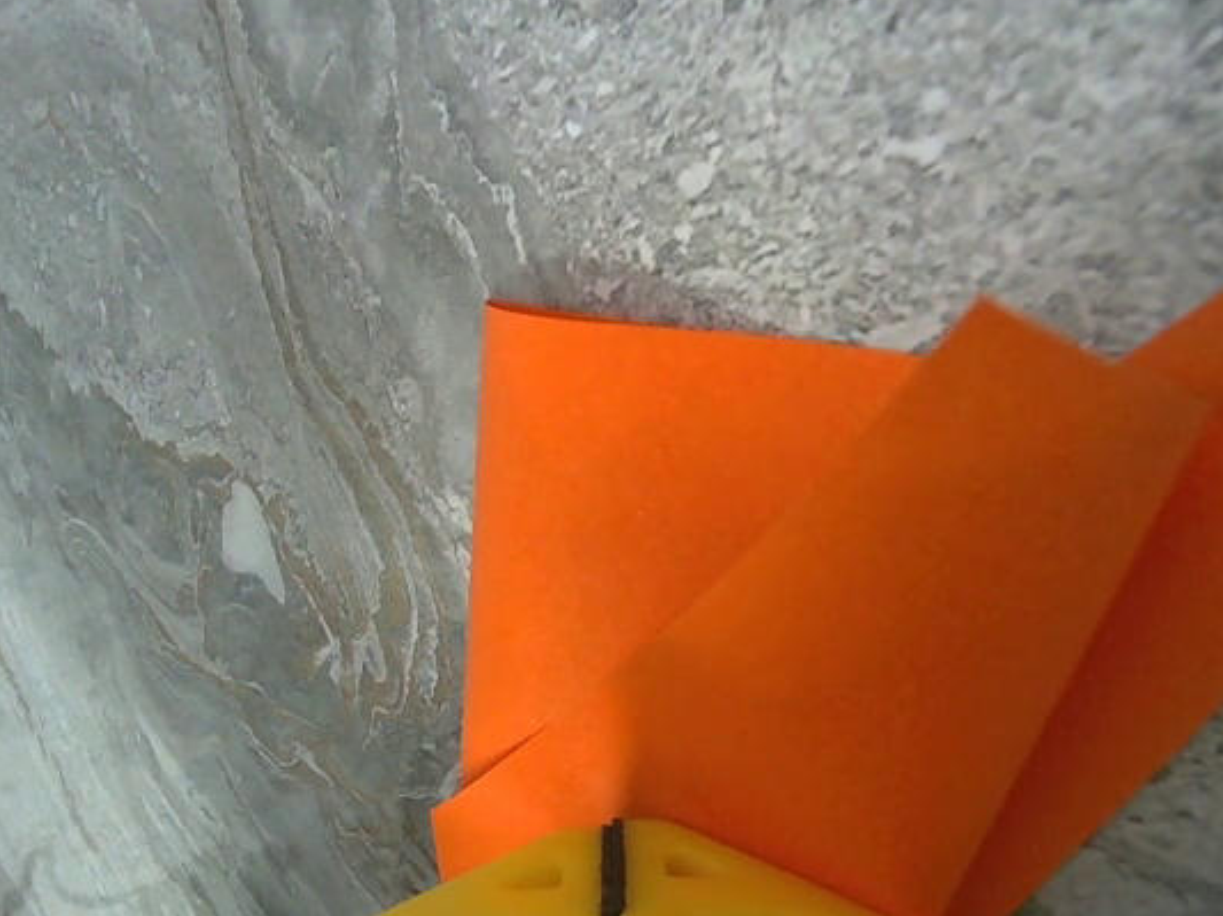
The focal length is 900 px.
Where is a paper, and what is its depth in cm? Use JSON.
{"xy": [873, 618], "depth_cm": 6.5}
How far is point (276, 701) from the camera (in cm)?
15.2
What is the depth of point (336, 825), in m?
0.145
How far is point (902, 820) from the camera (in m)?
0.068
